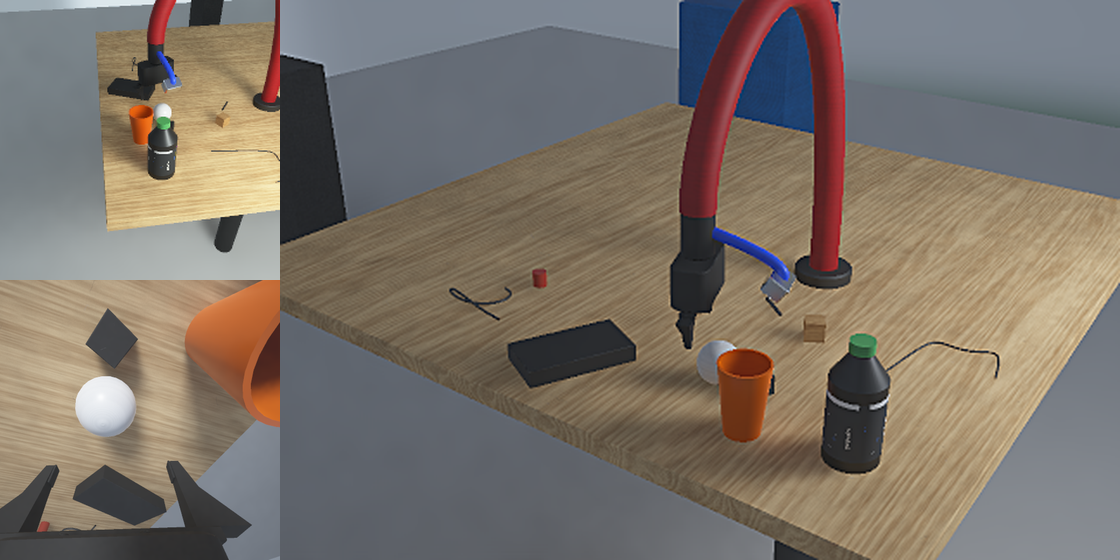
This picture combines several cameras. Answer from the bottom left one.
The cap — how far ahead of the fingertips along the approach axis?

I'd say 6.4 centimeters.

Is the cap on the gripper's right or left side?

Left, no doubt.

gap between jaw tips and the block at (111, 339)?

roughly 9.5 centimeters

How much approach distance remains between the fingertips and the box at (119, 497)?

Still 4.9 centimeters.

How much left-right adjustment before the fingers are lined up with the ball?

Roughly 0.4 centimeters left for the ball.

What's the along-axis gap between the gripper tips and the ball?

Approximately 2.4 centimeters.

